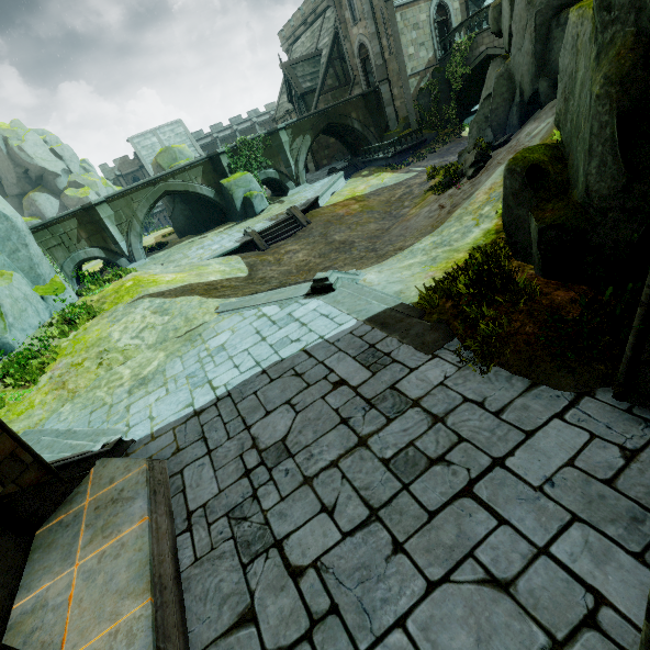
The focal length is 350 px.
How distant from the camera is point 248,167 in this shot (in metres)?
27.3

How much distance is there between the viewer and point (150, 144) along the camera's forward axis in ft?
173

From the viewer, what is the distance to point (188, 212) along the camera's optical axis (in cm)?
2775

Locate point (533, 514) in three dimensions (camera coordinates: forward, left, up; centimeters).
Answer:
(340, -198, -181)

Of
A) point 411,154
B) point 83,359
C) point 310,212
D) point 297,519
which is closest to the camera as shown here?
point 297,519

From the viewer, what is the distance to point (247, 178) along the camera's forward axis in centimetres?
2654

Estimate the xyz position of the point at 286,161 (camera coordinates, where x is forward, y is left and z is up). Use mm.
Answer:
(28499, 3223, 13244)

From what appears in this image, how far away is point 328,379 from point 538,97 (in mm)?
13649

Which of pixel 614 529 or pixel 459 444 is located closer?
pixel 614 529

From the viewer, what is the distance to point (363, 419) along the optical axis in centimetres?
516

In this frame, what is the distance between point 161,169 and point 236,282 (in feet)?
62.0

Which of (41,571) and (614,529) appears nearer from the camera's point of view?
(614,529)

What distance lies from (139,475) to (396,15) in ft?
114

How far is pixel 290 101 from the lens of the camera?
1483 inches

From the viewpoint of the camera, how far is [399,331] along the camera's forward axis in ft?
22.2

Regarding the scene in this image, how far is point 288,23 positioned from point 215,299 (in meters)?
48.2

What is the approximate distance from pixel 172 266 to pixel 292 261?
8.67 m

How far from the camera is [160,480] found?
543 cm

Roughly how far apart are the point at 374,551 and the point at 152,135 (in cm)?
6458

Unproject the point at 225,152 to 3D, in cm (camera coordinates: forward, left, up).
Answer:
(2632, 754, 1303)

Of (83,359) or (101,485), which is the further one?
(83,359)

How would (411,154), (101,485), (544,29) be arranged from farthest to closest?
1. (411,154)
2. (544,29)
3. (101,485)

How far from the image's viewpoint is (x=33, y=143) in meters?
45.4
